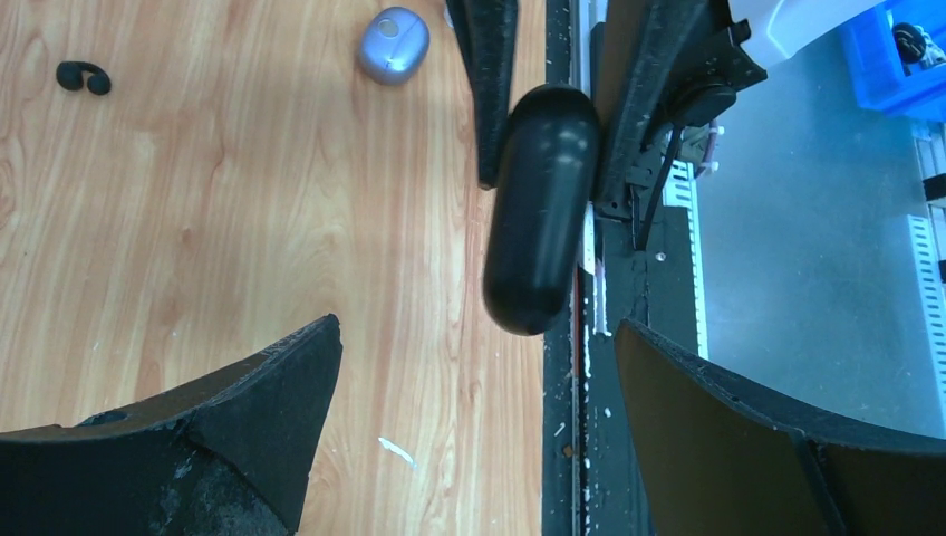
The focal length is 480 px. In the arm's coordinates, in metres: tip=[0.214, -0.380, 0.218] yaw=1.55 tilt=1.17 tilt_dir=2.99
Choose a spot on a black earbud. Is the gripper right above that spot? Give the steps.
Black earbud: pixel (70, 69)
Going straight down, the gripper lands at: (477, 329)
Error right in the image ≈ -0.212 m
Error up in the image ≈ 0.175 m
Image right, in the arm's axes = (cos(yaw), sin(yaw)) = (cos(1.55), sin(1.55)) = (0.021, 1.000)
Image up, in the arm's axes = (-sin(yaw), cos(yaw)) = (-1.000, 0.021)
Move = error right × image right + error up × image up = -0.212 × (0.021, 1.000) + 0.175 × (-1.000, 0.021) = (-0.179, -0.208) m
New position = tip + move = (0.214, -0.380) + (-0.179, -0.208) = (0.035, -0.588) m
Distance to move = √((-0.179)² + (-0.208)²) = 0.274 m
Lined up (within 0.02 m)? 0.274 ≥ 0.02, so no
